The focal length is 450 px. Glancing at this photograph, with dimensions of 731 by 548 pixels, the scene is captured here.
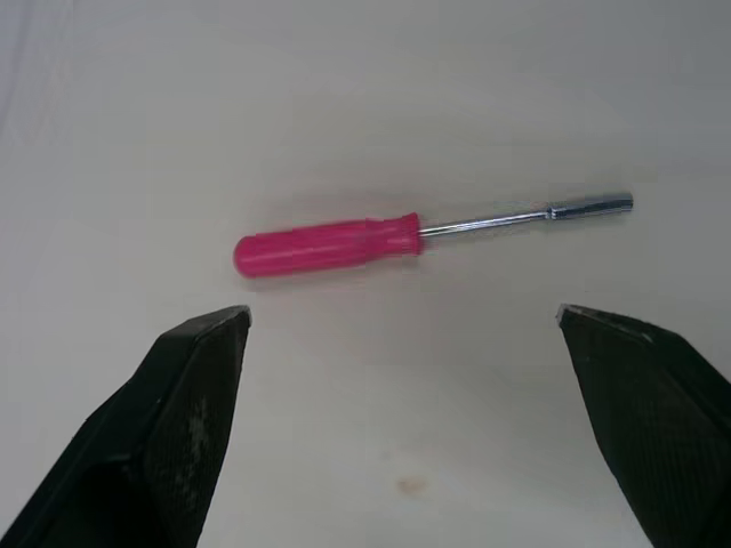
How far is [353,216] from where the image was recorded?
21.6 centimetres

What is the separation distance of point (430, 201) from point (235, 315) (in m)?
0.136

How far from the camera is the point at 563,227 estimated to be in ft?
0.639

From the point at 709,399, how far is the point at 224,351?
0.077 m

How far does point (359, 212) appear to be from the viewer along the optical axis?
0.215 metres

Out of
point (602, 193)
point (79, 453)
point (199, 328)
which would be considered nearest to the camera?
point (79, 453)

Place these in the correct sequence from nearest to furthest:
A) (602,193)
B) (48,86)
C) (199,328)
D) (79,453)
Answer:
(79,453), (199,328), (602,193), (48,86)

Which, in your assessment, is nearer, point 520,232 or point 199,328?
point 199,328

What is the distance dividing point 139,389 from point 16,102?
0.295m

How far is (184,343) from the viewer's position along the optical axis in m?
0.072

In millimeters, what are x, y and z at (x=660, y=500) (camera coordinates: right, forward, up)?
(45, 68, -34)

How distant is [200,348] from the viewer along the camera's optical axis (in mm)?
72

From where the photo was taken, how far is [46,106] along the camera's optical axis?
0.857ft

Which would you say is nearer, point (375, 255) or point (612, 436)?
point (612, 436)

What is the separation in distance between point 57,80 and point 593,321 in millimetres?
311

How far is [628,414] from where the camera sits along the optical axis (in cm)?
7.5

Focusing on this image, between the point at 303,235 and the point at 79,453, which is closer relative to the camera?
the point at 79,453

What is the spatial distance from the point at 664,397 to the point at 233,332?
0.075m

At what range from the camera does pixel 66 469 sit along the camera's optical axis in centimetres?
5.5

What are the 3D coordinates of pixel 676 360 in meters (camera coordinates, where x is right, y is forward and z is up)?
(0.048, 0.068, -0.013)

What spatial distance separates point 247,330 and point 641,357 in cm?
7.7

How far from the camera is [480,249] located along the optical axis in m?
0.201

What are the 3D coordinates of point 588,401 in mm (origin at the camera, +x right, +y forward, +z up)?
(44, 90, -25)
